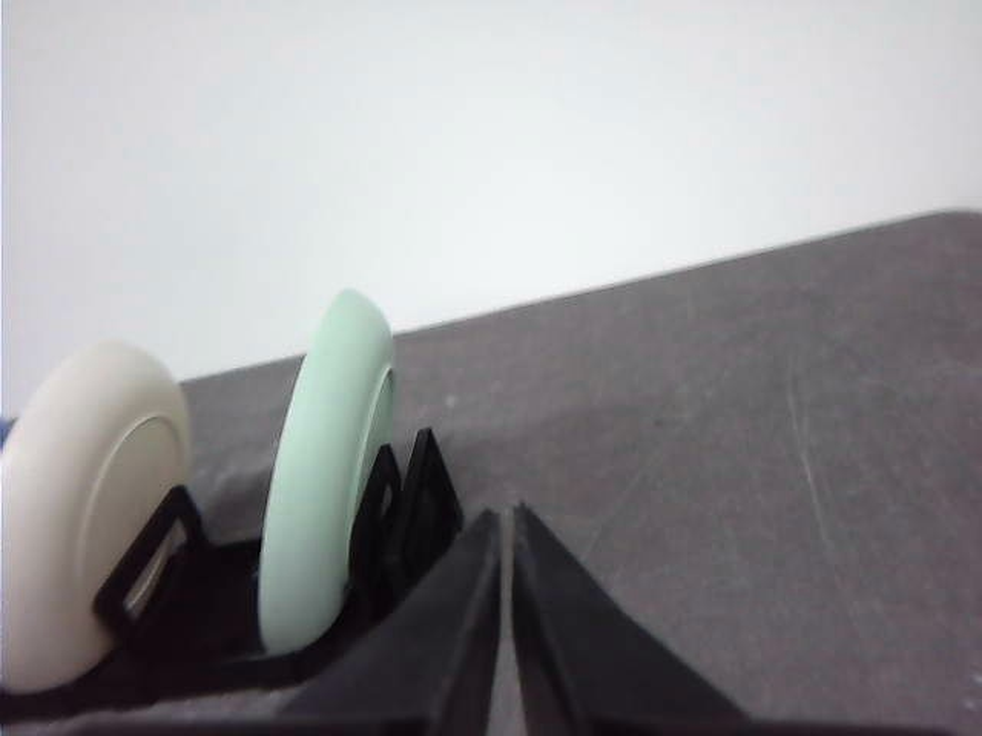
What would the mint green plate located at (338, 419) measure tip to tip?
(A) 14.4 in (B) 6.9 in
B
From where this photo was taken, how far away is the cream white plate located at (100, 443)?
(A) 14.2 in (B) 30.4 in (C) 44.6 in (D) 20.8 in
A
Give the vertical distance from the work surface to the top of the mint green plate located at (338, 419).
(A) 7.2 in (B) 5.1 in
A
